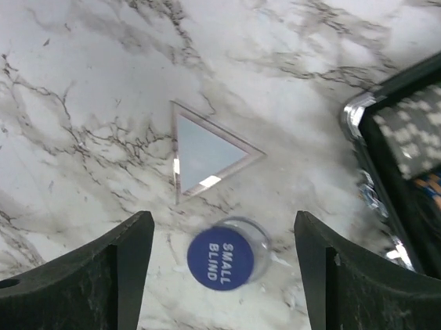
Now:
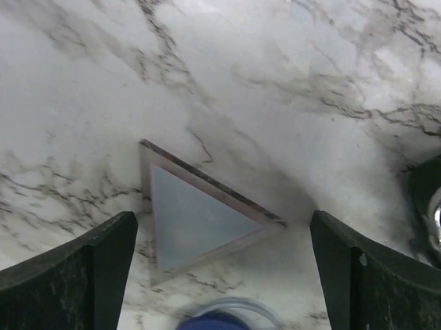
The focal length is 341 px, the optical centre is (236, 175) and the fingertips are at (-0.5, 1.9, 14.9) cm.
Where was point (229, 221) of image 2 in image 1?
[228, 152]
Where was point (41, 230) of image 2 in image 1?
[107, 168]
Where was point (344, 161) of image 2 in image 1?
[299, 108]
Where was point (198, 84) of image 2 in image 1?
[205, 64]
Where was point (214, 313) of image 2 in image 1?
[219, 227]
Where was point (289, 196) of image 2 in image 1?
[265, 134]
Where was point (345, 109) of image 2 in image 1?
[296, 73]
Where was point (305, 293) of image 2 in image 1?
[283, 211]
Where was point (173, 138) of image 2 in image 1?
[191, 99]
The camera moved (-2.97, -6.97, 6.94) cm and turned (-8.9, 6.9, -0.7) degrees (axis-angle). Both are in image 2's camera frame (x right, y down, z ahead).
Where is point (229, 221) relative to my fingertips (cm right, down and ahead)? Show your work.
Same point in image 1: (228, 152)
Lens distortion: small
With the camera's turn undone = (228, 152) rotated by (8.9, -6.9, 0.7) degrees = (186, 97)
Shift in y = 97 - 221 = -124 px
Pixels from centre = 97 - 175 = -78 px
Depth = (focal length * move down - pixels from centre * move ahead) / shift = (341 * (-6.97) - (-78) * 6.94) / (-124) = (-2376.77 - (-541.32)) / (-124) = -1835.45 / (-124) = 14.8 cm
Right of the camera = (x - centre x) * depth / focal length = (229 - 236) * 14.8 / 341 = -0.3 cm
Down from the camera = (y - centre y) * depth / focal length = (221 - 175) * 14.8 / 341 = 2.0 cm
From the fingertips = (right, down, depth) - fingertips = (-0.3, 2.0, 14.8) - (-0.5, 1.9, 14.9) = (0.2, 0.1, -0.1) cm
Would closing now pinch that exact spot? yes
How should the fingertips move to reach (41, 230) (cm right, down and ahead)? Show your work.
Same point in image 1: (107, 168)
Lens distortion: small
With the camera's turn undone = (107, 168) rotated by (8.9, -6.9, 0.7) degrees = (55, 110)
Shift in y = 110 - 230 = -120 px
Pixels from centre = 110 - 175 = -65 px
Depth = (focal length * move down - pixels from centre * move ahead) / shift = (341 * (-6.97) - (-65) * 6.94) / (-120) = (-2376.77 - (-451.1)) / (-120) = -1925.67 / (-120) = 16.0 cm
Right of the camera = (x - centre x) * depth / focal length = (41 - 236) * 16.0 / 341 = -9.1 cm
Down from the camera = (y - centre y) * depth / focal length = (230 - 175) * 16.0 / 341 = 2.6 cm
From the fingertips = (right, down, depth) - fingertips = (-9.1, 2.6, 16.0) - (-0.5, 1.9, 14.9) = (-8.6, 0.7, 1.1) cm
Would closing now pinch that exact spot? no
